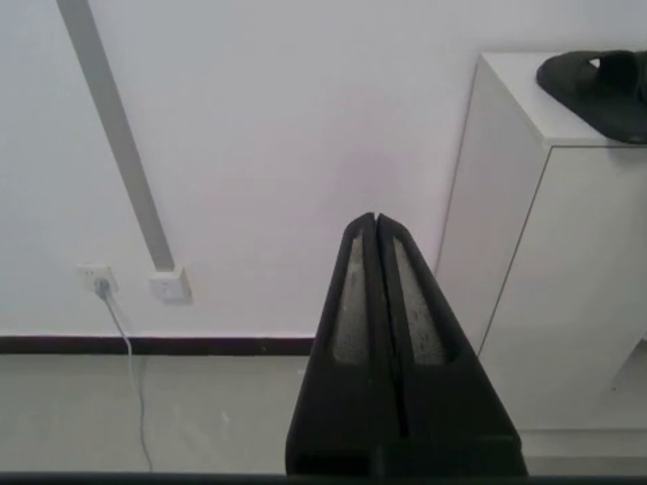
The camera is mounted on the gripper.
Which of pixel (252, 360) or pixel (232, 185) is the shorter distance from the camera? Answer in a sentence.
Between pixel (252, 360) and pixel (232, 185), the lens is nearest to pixel (232, 185).
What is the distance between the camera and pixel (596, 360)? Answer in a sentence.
In camera coordinates, pixel (596, 360) has a depth of 29.7 inches.
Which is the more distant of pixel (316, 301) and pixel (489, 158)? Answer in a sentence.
Comparing pixel (316, 301) with pixel (489, 158), the object at greater depth is pixel (316, 301).
